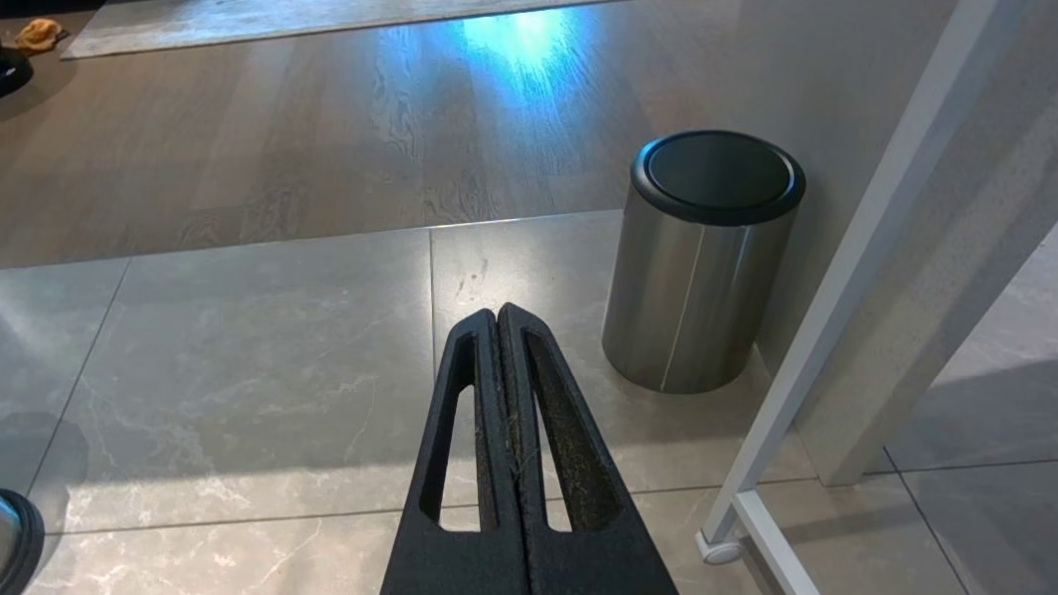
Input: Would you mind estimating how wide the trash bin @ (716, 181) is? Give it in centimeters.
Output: 19.6 cm
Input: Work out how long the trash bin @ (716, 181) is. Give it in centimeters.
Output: 35.6 cm
